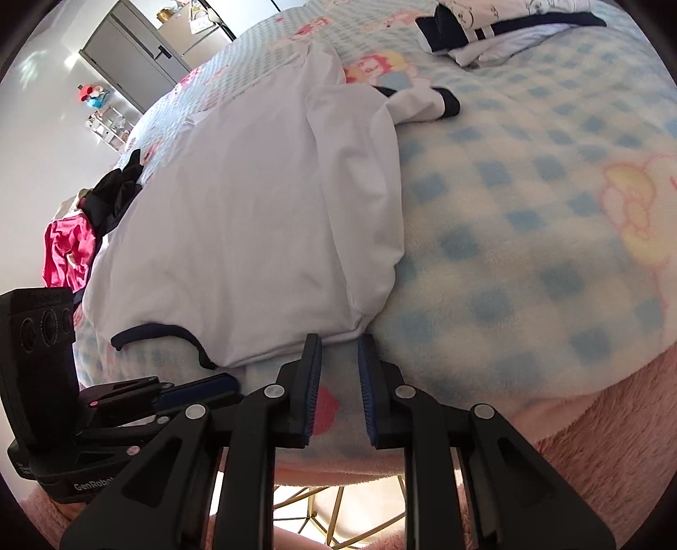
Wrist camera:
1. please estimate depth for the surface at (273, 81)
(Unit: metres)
0.338 m from the camera.
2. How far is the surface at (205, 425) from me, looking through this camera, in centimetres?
Close to 6.0 cm.
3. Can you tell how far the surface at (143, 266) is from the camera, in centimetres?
About 20.7 cm.
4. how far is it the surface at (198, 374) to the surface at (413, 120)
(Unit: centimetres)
My estimate is 21.4 cm.
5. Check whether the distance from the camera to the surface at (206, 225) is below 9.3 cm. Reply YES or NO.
NO
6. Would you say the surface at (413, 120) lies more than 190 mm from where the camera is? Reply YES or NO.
NO
